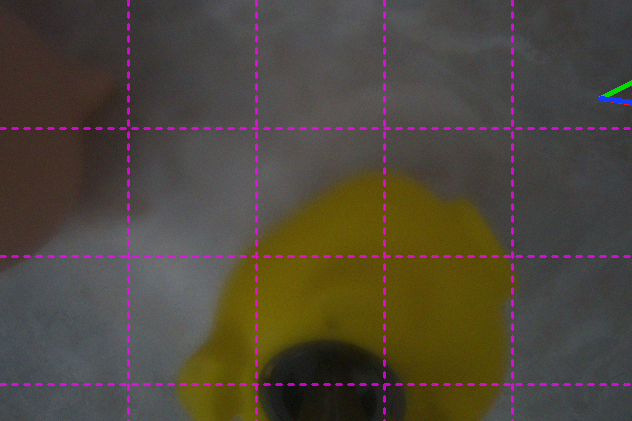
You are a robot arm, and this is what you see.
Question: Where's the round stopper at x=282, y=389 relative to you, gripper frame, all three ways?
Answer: left 1.6 centimeters / down 0.3 centimeters / back 0.3 centimeters

